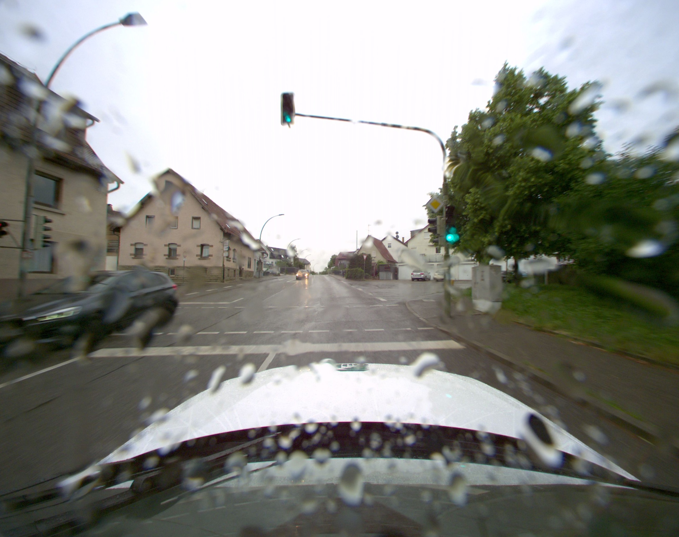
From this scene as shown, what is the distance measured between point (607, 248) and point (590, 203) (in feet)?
4.46

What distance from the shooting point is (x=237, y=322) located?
7304mm

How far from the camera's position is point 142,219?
26.1 meters

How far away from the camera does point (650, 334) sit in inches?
173

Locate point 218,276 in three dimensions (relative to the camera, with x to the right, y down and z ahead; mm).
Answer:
(-13110, 943, 26445)

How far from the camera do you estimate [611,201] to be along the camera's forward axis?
536cm

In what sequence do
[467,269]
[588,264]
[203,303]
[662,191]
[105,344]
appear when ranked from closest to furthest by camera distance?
[662,191], [105,344], [588,264], [203,303], [467,269]

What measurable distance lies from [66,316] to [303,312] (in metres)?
5.78

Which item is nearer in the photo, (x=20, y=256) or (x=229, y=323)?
(x=229, y=323)

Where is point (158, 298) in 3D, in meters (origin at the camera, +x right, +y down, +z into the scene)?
(-5.78, 0.96, 7.93)

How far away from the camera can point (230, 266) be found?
2926 cm

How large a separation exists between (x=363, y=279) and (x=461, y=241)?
789 inches

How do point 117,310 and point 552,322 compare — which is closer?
point 552,322

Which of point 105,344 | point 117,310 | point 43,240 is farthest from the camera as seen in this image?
point 43,240

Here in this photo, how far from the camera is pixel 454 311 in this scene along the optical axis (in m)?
8.33

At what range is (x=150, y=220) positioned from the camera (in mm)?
27337

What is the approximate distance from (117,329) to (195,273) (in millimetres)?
22481

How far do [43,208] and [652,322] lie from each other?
18.1 metres

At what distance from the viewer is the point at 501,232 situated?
32.0ft

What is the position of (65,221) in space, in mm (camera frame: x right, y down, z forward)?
(-11196, -1778, 10193)

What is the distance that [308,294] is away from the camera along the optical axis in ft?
48.8

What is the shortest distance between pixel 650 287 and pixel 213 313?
1319 centimetres

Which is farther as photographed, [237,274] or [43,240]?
[237,274]
